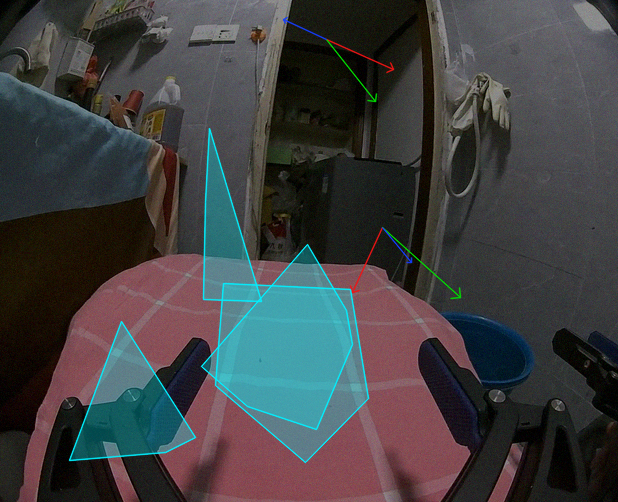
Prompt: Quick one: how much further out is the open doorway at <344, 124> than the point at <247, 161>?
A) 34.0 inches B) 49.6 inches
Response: B

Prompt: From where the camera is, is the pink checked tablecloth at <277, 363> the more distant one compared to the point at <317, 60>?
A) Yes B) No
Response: B

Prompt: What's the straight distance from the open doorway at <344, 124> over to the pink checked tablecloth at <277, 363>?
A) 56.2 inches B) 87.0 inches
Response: B

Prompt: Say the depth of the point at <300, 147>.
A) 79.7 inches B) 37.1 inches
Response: A

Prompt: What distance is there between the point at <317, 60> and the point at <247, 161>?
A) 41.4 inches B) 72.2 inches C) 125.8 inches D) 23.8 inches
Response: B

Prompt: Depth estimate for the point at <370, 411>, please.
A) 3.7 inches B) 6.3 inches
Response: B

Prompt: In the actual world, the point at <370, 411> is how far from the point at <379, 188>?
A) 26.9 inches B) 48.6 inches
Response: B

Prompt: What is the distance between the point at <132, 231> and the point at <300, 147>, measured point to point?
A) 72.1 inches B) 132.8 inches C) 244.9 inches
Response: A

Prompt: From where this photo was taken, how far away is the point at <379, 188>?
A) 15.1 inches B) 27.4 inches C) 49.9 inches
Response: C

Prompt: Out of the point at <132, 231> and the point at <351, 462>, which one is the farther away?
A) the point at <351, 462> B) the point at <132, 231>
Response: B

